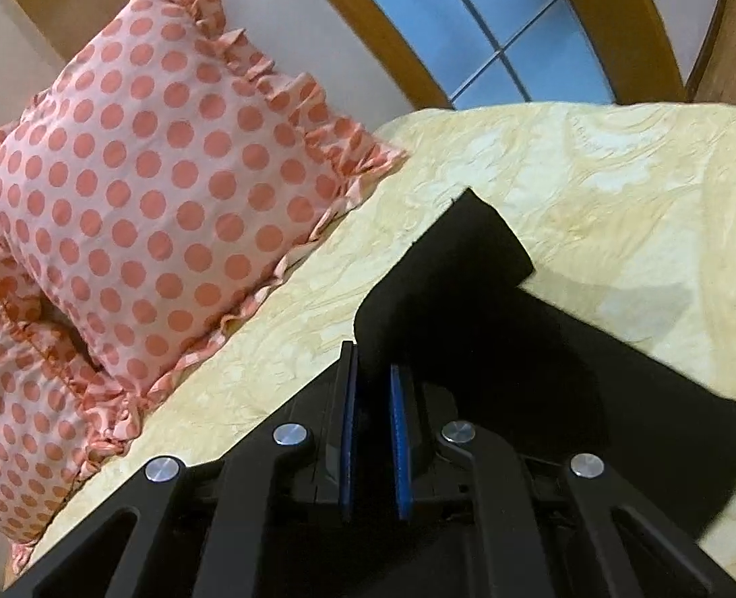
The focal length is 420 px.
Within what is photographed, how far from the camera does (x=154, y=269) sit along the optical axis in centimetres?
38.9

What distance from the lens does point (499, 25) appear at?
98.3 centimetres

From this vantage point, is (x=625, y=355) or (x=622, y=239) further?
(x=622, y=239)

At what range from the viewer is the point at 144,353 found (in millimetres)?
424

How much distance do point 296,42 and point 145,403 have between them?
542 millimetres

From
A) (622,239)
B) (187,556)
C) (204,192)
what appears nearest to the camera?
(187,556)

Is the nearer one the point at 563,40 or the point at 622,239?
the point at 622,239

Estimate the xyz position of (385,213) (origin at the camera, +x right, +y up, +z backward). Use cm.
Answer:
(1.6, 7.5, -36.1)

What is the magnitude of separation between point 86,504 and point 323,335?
416 millimetres

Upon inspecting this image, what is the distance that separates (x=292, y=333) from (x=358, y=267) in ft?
0.251

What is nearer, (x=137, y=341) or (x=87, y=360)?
(x=137, y=341)

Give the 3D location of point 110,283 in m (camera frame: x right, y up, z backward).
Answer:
(-0.276, 0.010, -0.385)

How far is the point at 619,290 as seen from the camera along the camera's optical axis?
17.1cm

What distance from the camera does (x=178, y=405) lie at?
0.396m

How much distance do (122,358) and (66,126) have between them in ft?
0.906

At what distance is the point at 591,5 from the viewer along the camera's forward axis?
97.9 centimetres

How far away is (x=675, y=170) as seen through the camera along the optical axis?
0.592 feet

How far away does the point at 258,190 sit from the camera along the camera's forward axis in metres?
0.398

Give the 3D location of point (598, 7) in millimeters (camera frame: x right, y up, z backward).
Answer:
(779, 946, -970)

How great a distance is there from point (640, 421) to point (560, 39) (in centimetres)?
142.9

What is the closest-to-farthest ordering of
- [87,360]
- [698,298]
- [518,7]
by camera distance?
[698,298]
[87,360]
[518,7]

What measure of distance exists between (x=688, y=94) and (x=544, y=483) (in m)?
1.733

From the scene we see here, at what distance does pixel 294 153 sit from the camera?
41.6 cm
